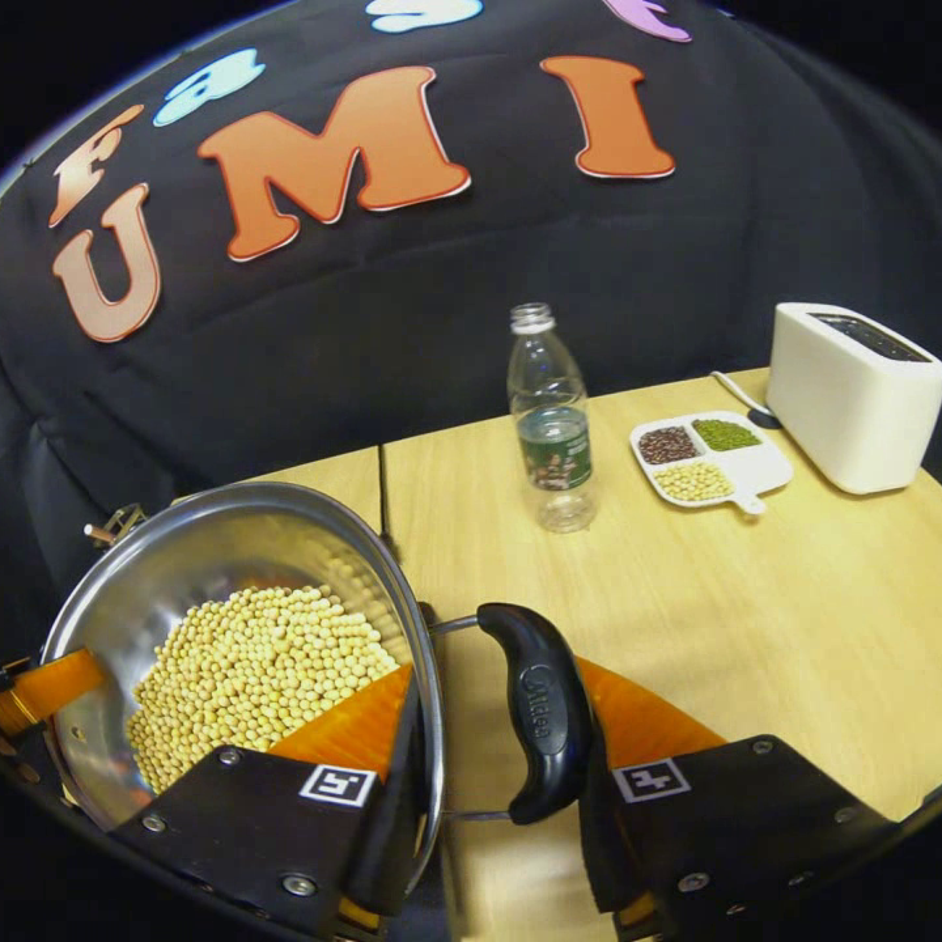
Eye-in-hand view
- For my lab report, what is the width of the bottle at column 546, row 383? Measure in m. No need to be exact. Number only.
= 0.06
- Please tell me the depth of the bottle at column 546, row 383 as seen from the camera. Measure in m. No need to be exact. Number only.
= 0.30
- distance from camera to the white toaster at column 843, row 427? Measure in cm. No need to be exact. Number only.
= 29
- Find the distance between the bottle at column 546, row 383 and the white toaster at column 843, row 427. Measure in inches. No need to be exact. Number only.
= 12
